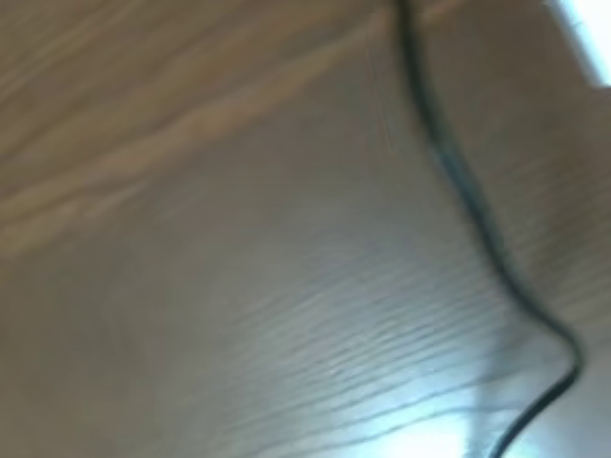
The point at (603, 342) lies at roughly 33 cm from the camera.
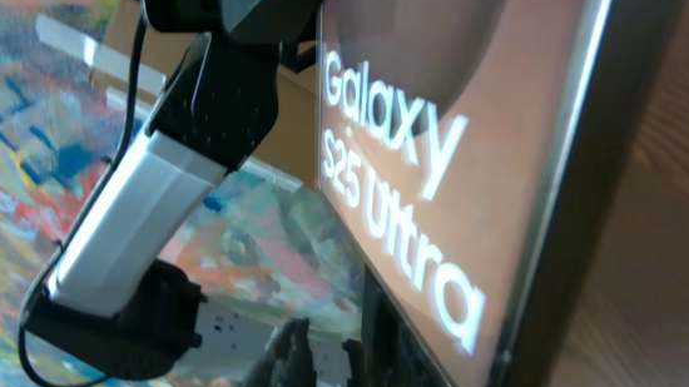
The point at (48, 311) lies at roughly 29 cm from the camera.
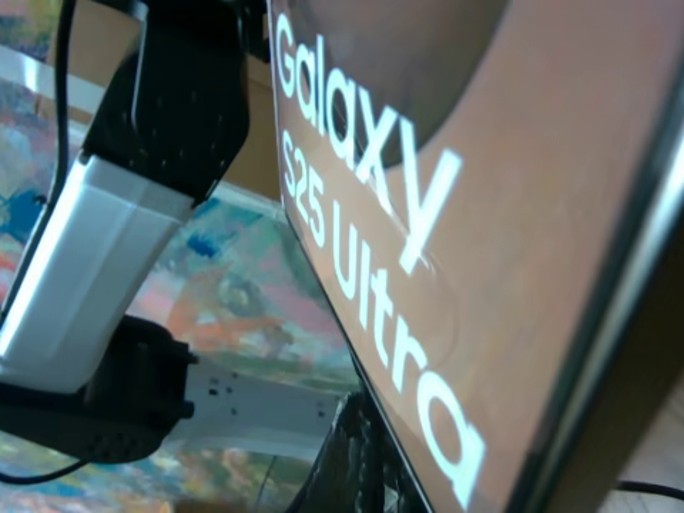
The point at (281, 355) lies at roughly 123 cm from the camera.
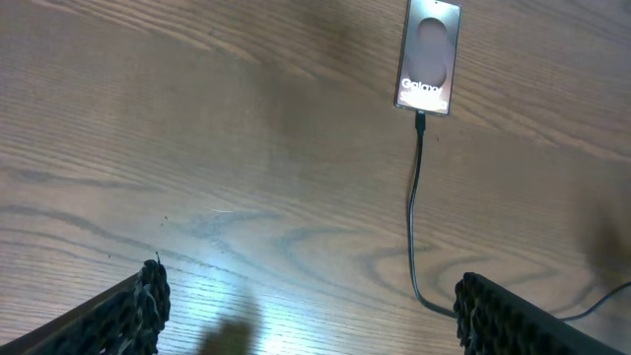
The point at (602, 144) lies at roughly 48 cm from the camera.
